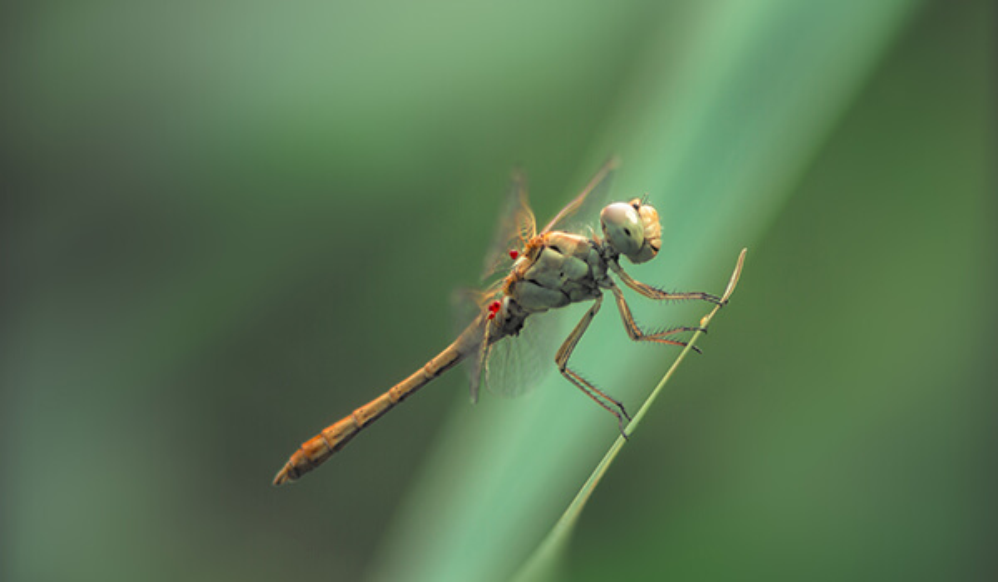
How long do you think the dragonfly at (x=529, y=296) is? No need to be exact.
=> 4 cm
